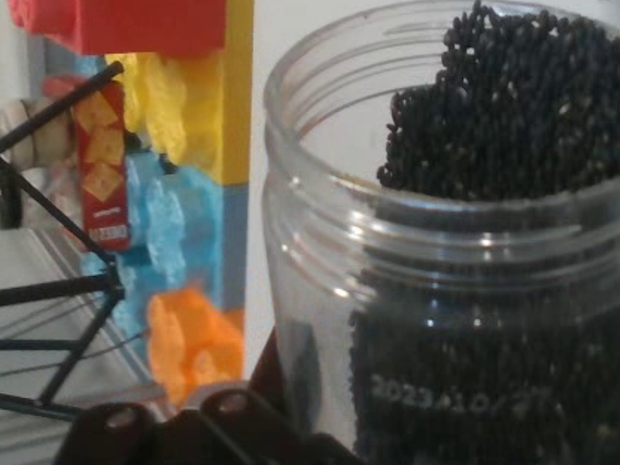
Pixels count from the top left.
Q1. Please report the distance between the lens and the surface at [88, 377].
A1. around 118.5 cm

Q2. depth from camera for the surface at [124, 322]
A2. around 117.9 cm

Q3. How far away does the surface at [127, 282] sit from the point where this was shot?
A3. around 114.2 cm

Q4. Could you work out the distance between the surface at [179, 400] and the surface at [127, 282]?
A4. around 18.3 cm

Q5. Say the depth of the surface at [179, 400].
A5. around 104.2 cm

